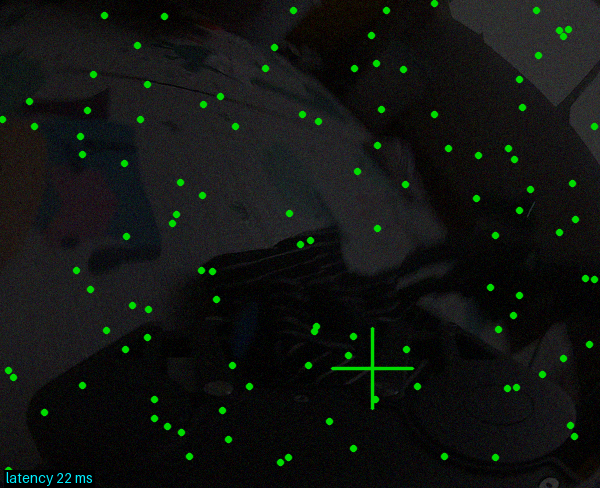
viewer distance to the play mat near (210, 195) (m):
0.27
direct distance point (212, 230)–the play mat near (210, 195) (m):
0.04
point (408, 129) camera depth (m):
1.58
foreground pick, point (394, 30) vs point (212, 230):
point (212, 230)
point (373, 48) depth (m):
1.45
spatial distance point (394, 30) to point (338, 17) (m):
0.40
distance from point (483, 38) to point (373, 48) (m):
0.79
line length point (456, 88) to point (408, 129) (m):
0.44
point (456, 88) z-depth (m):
1.33
